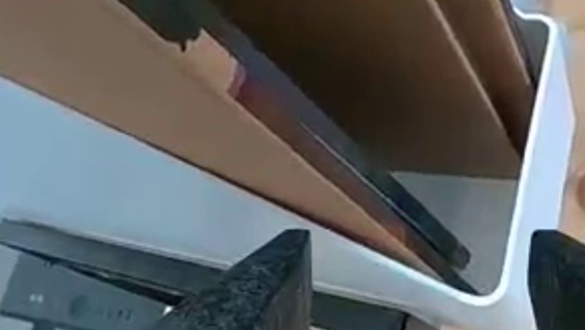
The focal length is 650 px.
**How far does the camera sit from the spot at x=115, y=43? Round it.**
9 cm

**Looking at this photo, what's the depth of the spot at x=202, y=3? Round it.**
9 cm

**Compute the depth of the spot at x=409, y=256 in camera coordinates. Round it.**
16 cm

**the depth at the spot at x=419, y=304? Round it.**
19 cm

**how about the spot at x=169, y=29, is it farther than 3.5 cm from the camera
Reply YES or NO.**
YES

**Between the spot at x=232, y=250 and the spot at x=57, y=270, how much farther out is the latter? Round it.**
55 cm

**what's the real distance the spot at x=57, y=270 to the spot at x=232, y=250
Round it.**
60 cm

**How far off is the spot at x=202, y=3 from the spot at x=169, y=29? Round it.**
1 cm

